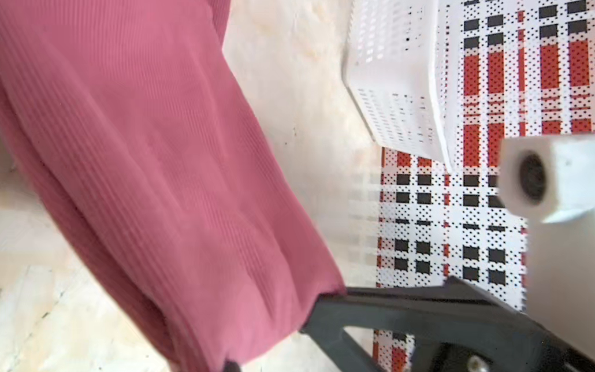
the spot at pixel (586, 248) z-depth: 17.4 cm.
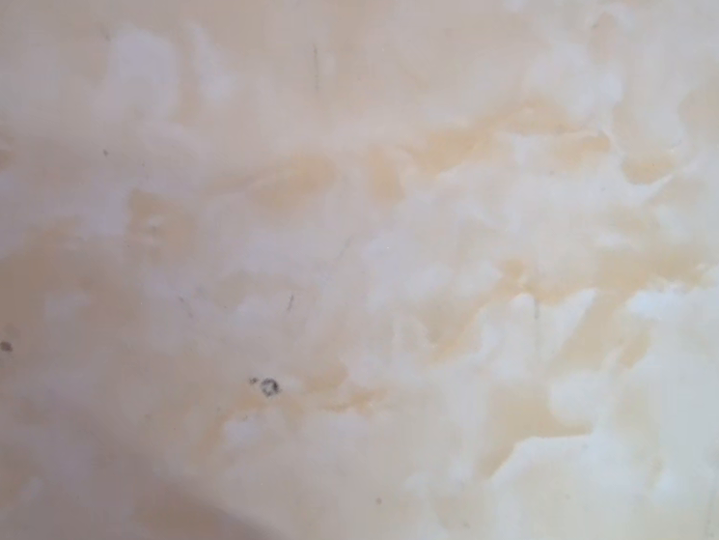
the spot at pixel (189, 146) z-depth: 12.3 cm.
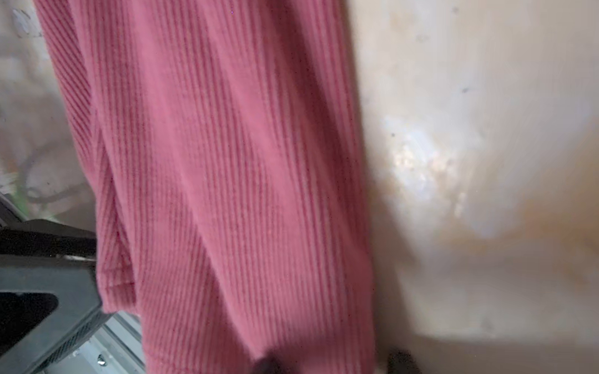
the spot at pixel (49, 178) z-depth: 25.7 cm.
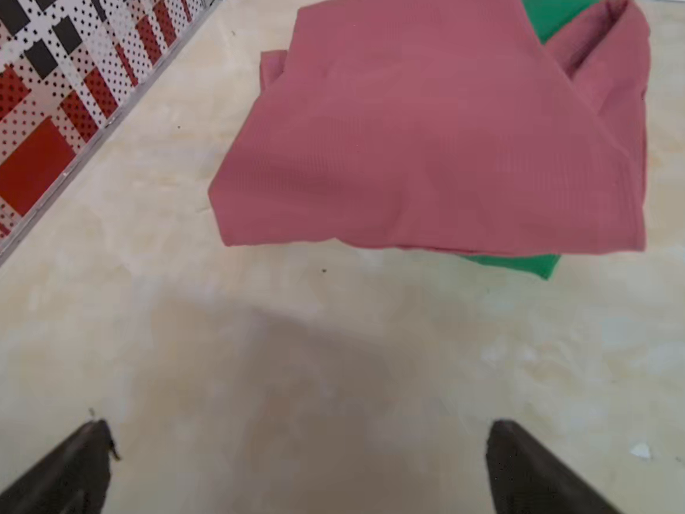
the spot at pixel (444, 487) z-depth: 16.4 cm.
